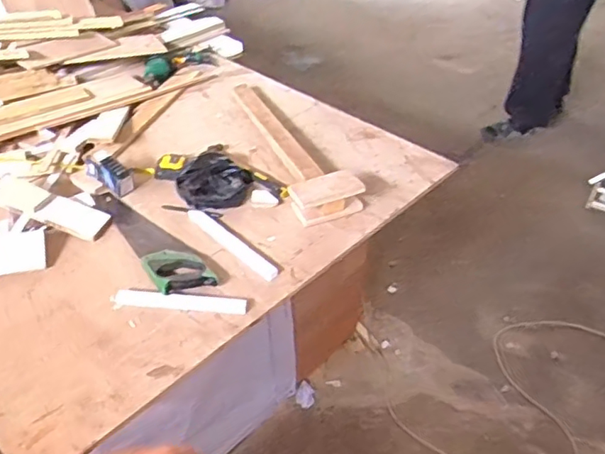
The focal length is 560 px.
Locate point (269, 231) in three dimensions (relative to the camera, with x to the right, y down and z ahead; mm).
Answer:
(-80, 11, 1335)

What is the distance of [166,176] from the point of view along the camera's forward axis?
4.659 ft

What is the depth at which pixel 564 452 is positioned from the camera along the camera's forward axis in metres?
1.759

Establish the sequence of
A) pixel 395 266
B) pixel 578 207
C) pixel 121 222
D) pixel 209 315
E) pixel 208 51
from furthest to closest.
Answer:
1. pixel 578 207
2. pixel 395 266
3. pixel 208 51
4. pixel 121 222
5. pixel 209 315

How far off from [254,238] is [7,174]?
63.9 cm

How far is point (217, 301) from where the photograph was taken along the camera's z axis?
1117 mm

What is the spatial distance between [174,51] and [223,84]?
292mm

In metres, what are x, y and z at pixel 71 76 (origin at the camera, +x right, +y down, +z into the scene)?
(-0.745, -0.487, 1.781)

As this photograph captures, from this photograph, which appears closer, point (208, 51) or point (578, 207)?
point (208, 51)

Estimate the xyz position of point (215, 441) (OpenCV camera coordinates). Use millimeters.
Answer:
(-290, 717, 1859)

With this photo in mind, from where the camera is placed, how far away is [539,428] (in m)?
1.817

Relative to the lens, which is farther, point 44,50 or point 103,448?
point 44,50

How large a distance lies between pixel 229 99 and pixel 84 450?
1.115m

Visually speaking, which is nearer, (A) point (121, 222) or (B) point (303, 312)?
(A) point (121, 222)

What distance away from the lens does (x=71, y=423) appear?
928mm

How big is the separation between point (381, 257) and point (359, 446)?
742 mm

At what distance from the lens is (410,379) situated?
1995 mm

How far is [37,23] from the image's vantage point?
180.3 centimetres

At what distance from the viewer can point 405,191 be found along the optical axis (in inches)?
55.45

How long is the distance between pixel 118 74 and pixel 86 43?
0.563 ft

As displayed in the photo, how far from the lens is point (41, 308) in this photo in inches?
44.50

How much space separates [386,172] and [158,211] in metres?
0.605

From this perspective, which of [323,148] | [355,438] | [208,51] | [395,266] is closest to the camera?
[323,148]
